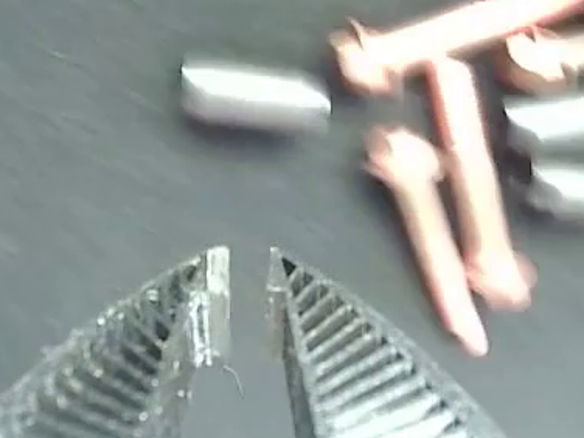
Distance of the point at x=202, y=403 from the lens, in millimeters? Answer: 230 millimeters.
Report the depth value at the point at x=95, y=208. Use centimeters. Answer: Approximately 20.4 centimeters.
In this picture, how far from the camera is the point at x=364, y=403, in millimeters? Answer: Approximately 93 millimeters.
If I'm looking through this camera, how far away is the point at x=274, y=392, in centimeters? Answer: The camera is 23.3 centimeters from the point at x=274, y=392.
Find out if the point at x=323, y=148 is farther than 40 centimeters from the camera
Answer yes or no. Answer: No.
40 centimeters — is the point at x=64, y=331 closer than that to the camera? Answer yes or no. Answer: Yes.
